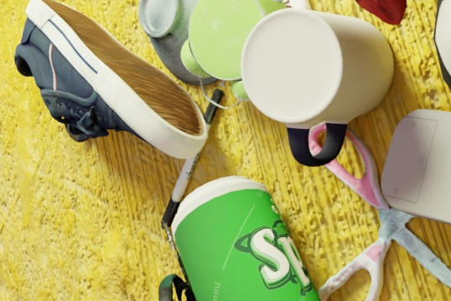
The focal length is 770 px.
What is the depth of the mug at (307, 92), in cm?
56.4
